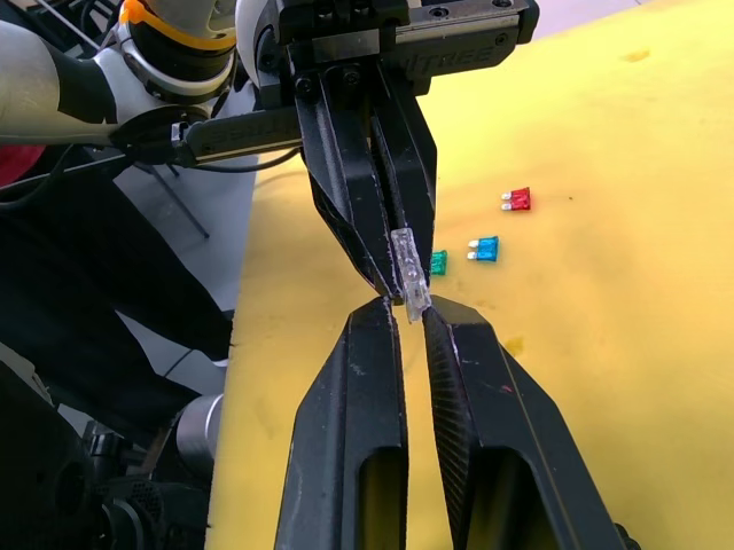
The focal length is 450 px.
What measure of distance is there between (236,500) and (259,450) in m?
0.03

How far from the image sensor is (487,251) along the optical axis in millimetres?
294

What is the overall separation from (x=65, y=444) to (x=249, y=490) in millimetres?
134

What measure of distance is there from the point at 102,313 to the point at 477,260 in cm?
77.9

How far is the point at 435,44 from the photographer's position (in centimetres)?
13.1

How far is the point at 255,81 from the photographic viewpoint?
0.15m

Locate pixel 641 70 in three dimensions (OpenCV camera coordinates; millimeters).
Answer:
(229, -170, 369)

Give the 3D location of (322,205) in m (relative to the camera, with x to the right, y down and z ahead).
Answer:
(-0.012, -0.017, 0.116)

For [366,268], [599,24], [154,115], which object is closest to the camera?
[366,268]

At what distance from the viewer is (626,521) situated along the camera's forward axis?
0.19 m

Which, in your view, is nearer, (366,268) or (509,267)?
(366,268)

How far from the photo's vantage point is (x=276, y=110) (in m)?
0.14

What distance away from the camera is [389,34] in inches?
4.89

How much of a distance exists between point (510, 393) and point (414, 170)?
0.07 m

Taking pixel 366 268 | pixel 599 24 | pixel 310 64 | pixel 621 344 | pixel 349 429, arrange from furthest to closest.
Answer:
1. pixel 599 24
2. pixel 621 344
3. pixel 310 64
4. pixel 366 268
5. pixel 349 429

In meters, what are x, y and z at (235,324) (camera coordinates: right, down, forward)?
(-0.096, 0.038, 0.325)

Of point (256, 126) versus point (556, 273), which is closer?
point (256, 126)

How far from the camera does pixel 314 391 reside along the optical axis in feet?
0.23

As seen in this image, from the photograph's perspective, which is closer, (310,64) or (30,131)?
(310,64)

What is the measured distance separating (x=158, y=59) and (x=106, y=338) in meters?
0.72

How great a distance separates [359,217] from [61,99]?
249mm

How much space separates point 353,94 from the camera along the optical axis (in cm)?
13.0

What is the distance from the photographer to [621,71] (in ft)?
1.23
